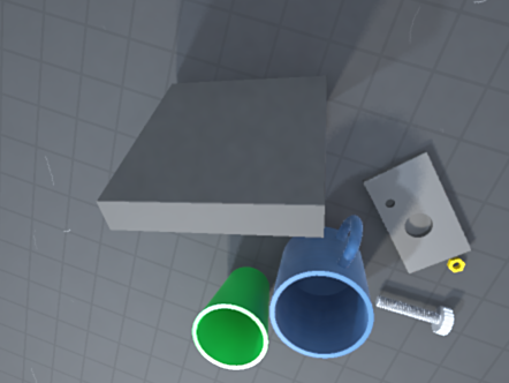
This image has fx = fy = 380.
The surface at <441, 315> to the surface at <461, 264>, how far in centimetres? 5.6 cm
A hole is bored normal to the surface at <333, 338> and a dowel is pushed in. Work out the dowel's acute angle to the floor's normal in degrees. 90°
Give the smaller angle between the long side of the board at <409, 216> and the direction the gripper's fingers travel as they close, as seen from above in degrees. 59°
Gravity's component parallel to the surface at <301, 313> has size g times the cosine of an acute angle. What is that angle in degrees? 0°
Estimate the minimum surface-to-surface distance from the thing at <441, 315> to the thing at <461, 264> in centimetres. 3.9 cm
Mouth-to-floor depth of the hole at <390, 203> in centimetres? 0.7 cm
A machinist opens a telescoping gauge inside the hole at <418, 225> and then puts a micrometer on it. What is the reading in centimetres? 2.6 cm
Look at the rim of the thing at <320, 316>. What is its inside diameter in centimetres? 7.9 cm
